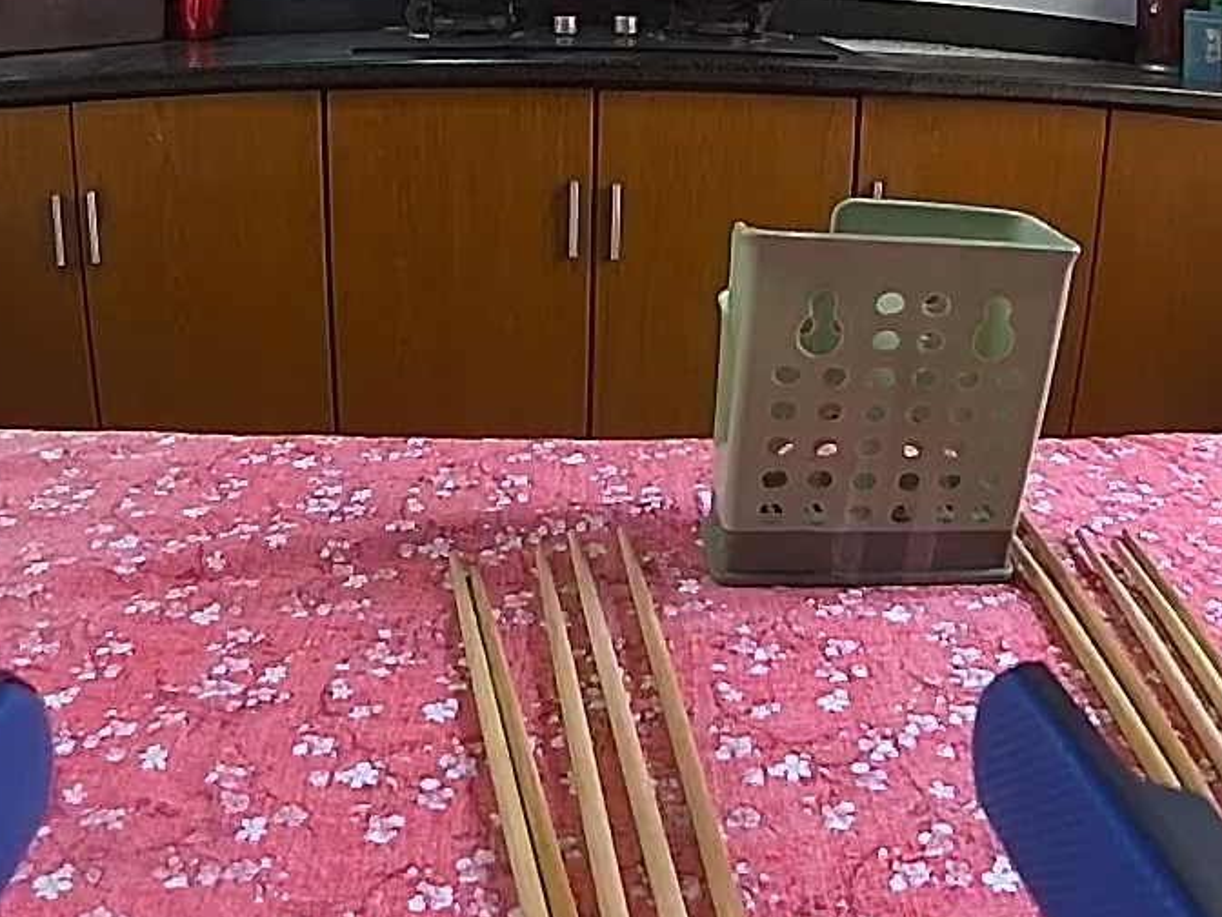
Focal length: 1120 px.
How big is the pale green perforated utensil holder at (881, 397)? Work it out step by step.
Actual size ≈ 15.4 cm
Opposite edges: (877, 583), (905, 200)
Size in the image = √((905 - 877)² + (583 - 200)²) = 384 px
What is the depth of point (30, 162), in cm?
151.0
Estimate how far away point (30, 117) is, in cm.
148.9
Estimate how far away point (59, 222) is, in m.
1.54
